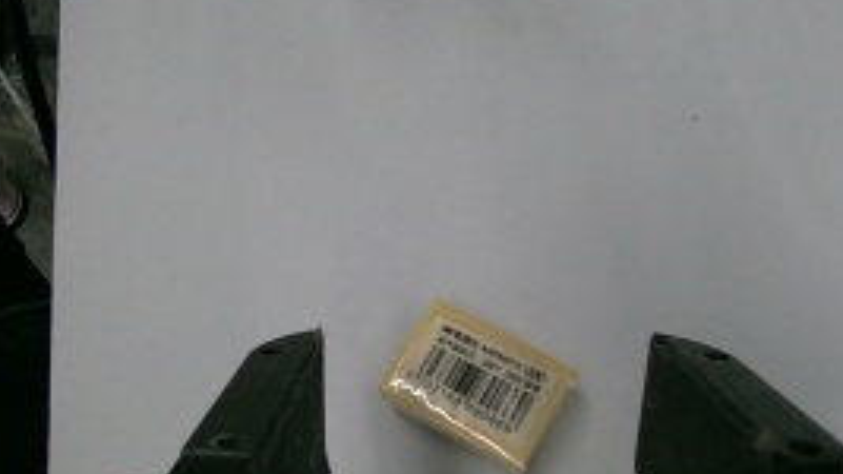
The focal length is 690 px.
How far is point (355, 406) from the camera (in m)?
0.148
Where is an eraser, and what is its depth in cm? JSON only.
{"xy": [481, 383], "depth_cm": 13.2}
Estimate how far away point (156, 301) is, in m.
0.164
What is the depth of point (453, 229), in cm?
16.0
